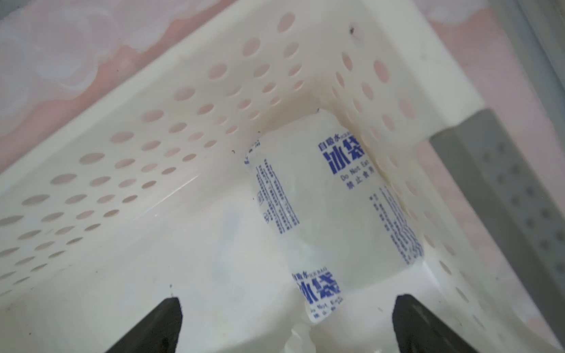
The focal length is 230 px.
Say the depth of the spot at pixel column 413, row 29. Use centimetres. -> Depth: 6.5 centimetres.
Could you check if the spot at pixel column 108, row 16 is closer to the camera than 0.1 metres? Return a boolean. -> false
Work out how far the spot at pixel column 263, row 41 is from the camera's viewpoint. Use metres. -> Its depth is about 0.088 metres.
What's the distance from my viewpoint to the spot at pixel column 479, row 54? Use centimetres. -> Estimated at 13.7 centimetres.
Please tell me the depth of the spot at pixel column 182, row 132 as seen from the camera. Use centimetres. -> 10.9 centimetres from the camera.
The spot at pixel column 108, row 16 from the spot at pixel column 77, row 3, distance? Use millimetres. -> ~29 millimetres
